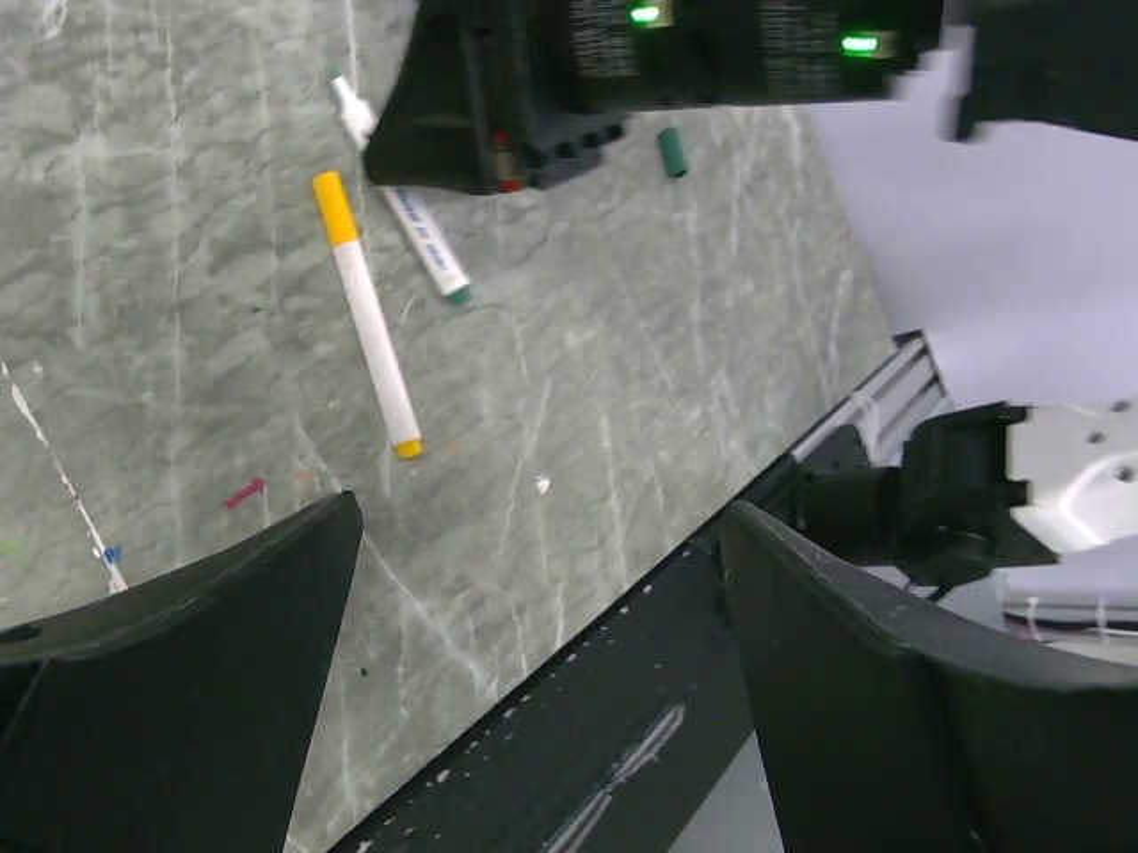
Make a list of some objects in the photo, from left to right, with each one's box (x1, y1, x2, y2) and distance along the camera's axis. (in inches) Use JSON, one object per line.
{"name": "yellow and white marker", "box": [313, 171, 421, 458], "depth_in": 11.4}
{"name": "green marker cap", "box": [656, 126, 688, 179], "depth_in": 17.7}

